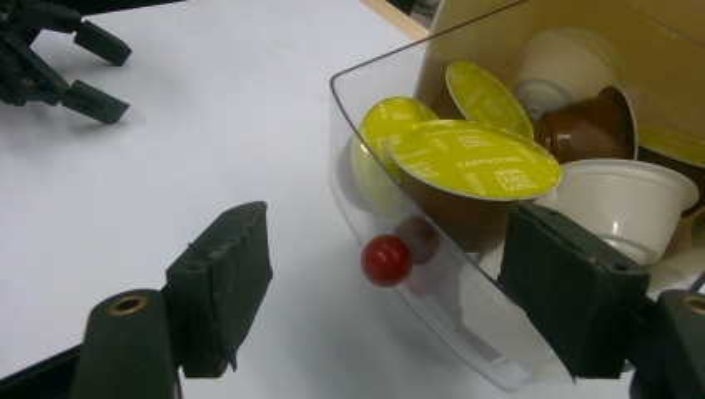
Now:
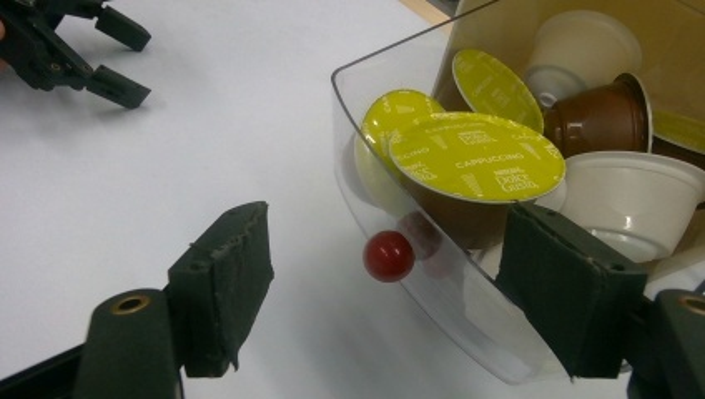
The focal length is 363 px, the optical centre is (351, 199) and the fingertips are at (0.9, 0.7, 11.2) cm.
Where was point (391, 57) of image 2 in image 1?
[384, 66]
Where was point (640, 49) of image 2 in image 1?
[622, 65]
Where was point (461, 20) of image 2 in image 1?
[448, 34]
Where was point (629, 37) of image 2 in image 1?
[611, 54]
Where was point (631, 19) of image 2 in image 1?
[613, 35]
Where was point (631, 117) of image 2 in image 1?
[617, 127]
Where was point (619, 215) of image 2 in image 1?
[607, 220]
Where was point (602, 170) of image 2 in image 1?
[592, 177]
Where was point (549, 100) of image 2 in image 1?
[537, 112]
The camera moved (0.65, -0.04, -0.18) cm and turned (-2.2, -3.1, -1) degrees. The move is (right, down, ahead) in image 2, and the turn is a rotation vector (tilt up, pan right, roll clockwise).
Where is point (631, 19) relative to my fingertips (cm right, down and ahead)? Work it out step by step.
Same point in image 1: (613, 35)
Lens distortion: small, but the shift is too small to rely on once the turn is undone
Estimated depth ≈ 16.7 cm
Right of the camera ≈ 13.0 cm
Down from the camera ≈ -8.4 cm
Offset = (right, down, depth) − fingertips = (13.0, -8.4, 16.7) − (0.9, 0.7, 11.2) = (12.1, -9.1, 5.5) cm
Would closing now pinch that exact spot? no
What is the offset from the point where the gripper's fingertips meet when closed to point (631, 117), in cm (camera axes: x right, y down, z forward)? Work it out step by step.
Same point in image 1: (617, 127)
Lens distortion: small
Corrected for the turn = (617, 127) rotated by (2.2, 3.1, 1) degrees = (652, 114)
Shift in x = 652 − 631 = 21 px
Pixels from centre = 652 − 351 = 301 px
Depth = (focal length × move right − pixels from centre × move ahead) ÷ shift = (363 × 0.65 − 301 × (-0.18)) ÷ 21 = (235.95 − (-54.18)) ÷ 21 = 290.13 ÷ 21 = 13.8 cm
Right of the camera = (x − centre x) × depth ÷ focal length = (631 − 351) × 13.8 ÷ 363 = 10.6 cm
Down from the camera = (y − centre y) × depth ÷ focal length = (117 − 199) × 13.8 ÷ 363 = -3.1 cm
Offset = (right, down, depth) − fingertips = (10.6, -3.1, 13.8) − (0.9, 0.7, 11.2) = (9.7, -3.8, 2.6) cm
Would closing now pinch that exact spot? no
